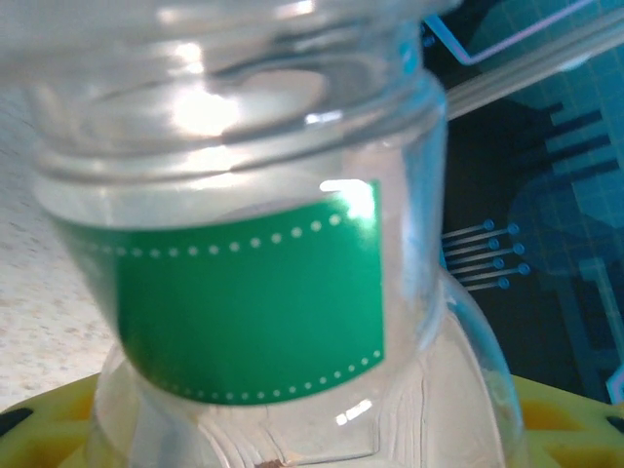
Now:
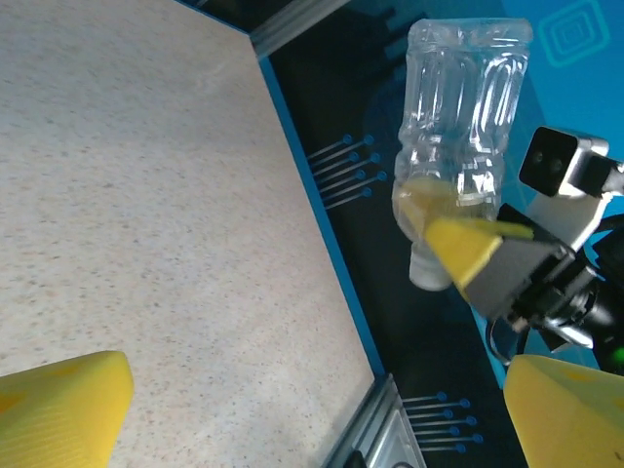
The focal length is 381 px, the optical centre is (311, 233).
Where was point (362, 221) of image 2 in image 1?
[492, 313]
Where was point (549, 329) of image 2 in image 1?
out of view
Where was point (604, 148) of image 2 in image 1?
out of view
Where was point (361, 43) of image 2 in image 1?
[518, 133]
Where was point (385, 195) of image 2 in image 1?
[526, 290]
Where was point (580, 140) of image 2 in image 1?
moved
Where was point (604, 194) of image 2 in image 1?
moved
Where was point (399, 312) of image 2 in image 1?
hidden
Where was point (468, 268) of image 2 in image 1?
out of view
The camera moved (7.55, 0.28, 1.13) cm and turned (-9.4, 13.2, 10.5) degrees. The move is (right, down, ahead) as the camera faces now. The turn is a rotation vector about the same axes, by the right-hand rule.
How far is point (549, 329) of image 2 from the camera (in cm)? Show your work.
Same point in image 1: out of view, so can't triangulate
Depth by eye ≈ 27.9 cm
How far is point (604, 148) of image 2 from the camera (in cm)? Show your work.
Same point in image 1: out of view, so can't triangulate
Depth by eye ≈ 23.0 cm
